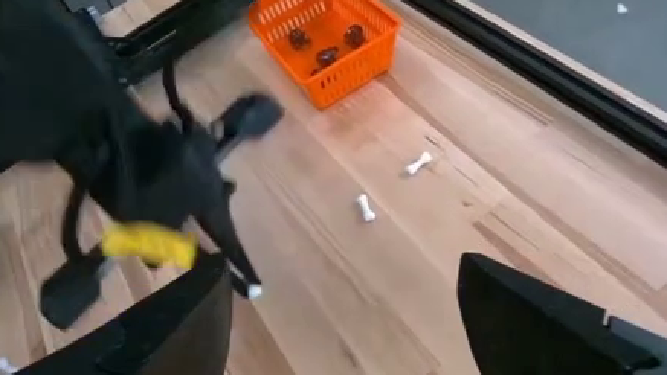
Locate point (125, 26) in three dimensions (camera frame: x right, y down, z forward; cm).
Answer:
(-28.6, -22.2, 66.3)

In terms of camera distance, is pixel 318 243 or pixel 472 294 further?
pixel 318 243

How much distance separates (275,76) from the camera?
546 mm

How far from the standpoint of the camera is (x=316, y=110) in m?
0.505

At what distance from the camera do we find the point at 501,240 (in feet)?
1.275

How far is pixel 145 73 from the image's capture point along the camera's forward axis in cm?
59.6

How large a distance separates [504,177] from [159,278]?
312mm

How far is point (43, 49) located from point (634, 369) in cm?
21.7

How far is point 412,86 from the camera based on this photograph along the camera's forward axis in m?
0.494

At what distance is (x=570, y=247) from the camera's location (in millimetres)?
374

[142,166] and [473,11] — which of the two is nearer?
[142,166]

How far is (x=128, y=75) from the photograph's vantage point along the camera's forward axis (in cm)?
57.9

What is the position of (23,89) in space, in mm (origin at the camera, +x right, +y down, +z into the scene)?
(-125, -40, 192)

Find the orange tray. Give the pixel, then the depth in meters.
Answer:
[325,32], 0.561 meters

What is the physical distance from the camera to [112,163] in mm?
251

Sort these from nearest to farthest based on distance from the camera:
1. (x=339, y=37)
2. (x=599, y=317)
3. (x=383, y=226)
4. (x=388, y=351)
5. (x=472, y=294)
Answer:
(x=599, y=317) < (x=472, y=294) < (x=388, y=351) < (x=383, y=226) < (x=339, y=37)

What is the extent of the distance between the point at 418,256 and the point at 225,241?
0.160 meters

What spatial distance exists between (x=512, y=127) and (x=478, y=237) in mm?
113
